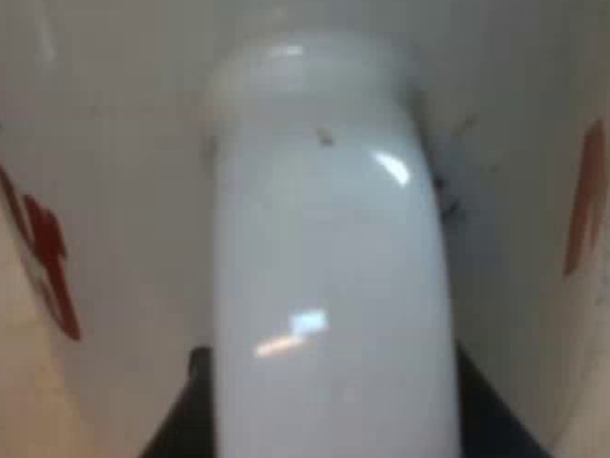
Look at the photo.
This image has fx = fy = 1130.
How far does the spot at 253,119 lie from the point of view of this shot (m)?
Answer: Approx. 0.095 meters.
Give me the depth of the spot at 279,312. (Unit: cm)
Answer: Approx. 8.0 centimeters.
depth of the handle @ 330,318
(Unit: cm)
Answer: Approx. 8.0 centimeters.
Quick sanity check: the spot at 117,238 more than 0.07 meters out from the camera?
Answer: Yes.
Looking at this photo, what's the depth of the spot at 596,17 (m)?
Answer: Approx. 0.118 meters.
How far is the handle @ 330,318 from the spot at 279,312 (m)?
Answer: Approx. 0.004 meters.
